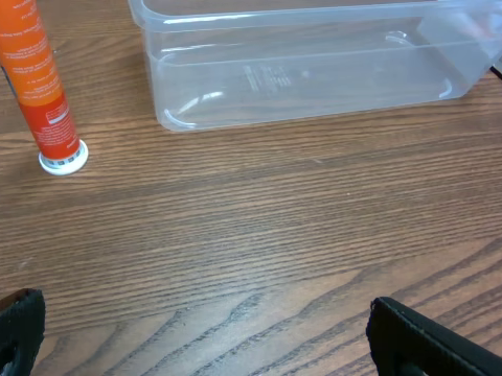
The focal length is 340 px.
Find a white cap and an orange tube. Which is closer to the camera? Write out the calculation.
White cap: pixel (65, 166), depth: about 23.8 cm
Orange tube: pixel (9, 17), depth: about 15.5 cm
Depths: 15.5 < 23.8
Answer: orange tube
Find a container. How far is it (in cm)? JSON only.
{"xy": [256, 61], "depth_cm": 22.3}
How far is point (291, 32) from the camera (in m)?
0.209
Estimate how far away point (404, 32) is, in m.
0.233
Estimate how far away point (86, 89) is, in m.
0.296
